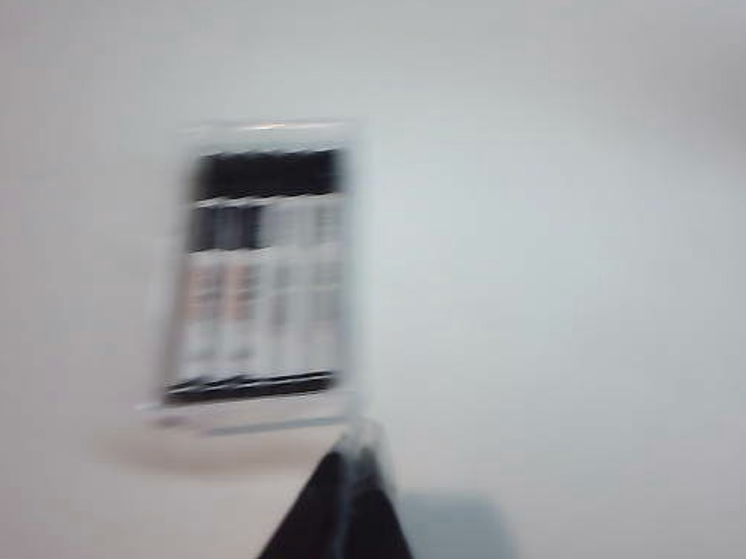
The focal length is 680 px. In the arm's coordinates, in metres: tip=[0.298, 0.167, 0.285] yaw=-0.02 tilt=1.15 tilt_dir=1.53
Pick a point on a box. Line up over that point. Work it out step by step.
Box: pixel (268, 414)
Where the gripper would land: below the picture
Gap right in the picture ≈ -0.055 m
Gap up in the picture ≈ 0.081 m
Picture right, in the arm's axes = (cos(yaw), sin(yaw)) = (cos(-0.02), sin(-0.02)) = (1.000, -0.020)
Picture up, in the arm's axes = (-sin(yaw), cos(yaw)) = (0.020, 1.000)
Move = gap right · picture right + gap up · picture up = -0.055 · (1.000, -0.020) + 0.081 · (0.020, 1.000) = (-0.053, 0.082) m
New position = tip + move = (0.298, 0.167) + (-0.053, 0.082) = (0.245, 0.249) m
Distance to move = √((-0.053)² + 0.082²) = 0.098 m
Already lined up (within 0.02 m)? 0.098 ≥ 0.02, so no
